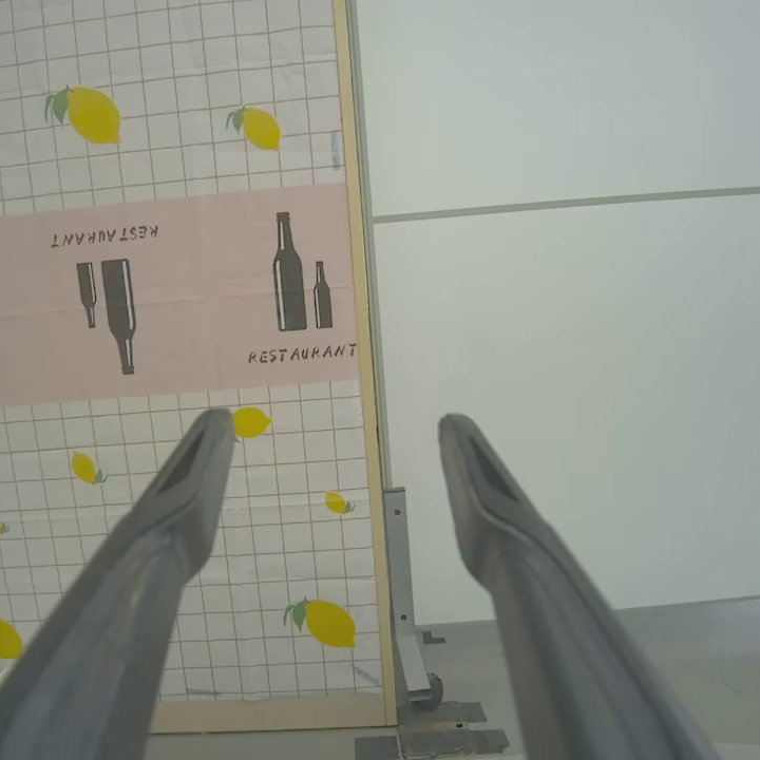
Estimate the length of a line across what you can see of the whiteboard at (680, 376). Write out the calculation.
Actual span ≈ 73.9 cm
Edge pixels: (666, 201), (699, 599)
Apparent span = √((699 - 666)² + (599 - 201)²) = 399 px
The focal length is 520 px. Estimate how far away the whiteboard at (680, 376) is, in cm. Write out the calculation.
Depth = focal length × actual span / apparent span = 520 × 73.9 / 399 = 96.3 cm
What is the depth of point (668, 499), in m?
0.948
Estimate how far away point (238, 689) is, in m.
0.844
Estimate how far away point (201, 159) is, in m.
0.757
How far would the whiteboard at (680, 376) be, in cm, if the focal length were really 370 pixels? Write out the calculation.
Depth = focal length × actual span / apparent span = 370 × 73.9 / 399 = 68.5 cm
